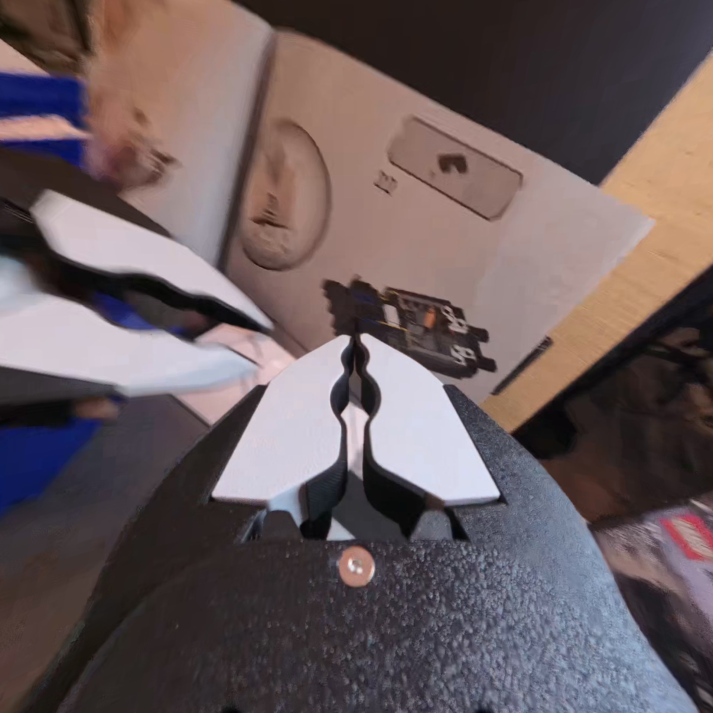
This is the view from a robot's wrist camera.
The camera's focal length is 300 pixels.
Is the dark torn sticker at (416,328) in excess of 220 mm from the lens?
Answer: No.
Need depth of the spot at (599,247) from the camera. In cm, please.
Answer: 11.1 cm.
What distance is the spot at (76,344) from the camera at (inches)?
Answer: 4.1 in.
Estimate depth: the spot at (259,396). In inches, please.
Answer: 3.6 in.
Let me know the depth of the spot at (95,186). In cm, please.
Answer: 12.1 cm.
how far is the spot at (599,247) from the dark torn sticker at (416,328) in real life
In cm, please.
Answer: 7.5 cm.
